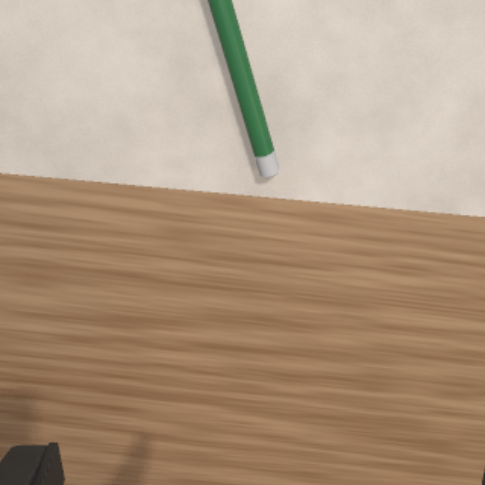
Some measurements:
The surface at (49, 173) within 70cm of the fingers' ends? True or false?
true
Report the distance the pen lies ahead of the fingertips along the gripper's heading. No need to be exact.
24cm
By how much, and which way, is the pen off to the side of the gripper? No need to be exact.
left by 2cm
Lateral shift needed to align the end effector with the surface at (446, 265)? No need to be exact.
right by 10cm
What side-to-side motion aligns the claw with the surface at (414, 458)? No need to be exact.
right by 10cm
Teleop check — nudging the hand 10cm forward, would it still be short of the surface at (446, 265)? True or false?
true
